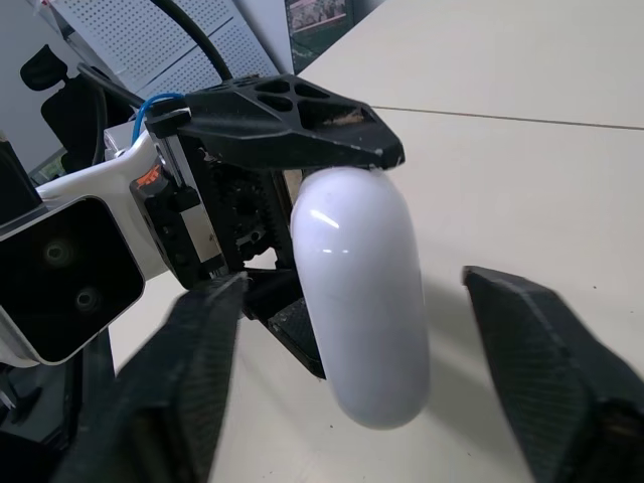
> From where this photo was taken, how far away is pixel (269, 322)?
About 136 mm.
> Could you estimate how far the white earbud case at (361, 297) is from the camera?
About 72 mm.
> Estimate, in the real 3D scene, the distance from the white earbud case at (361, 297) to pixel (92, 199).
About 108 mm.
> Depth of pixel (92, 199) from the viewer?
About 133 mm.
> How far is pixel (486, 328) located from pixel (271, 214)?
About 75 mm.
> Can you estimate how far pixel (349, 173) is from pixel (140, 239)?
About 108 mm.
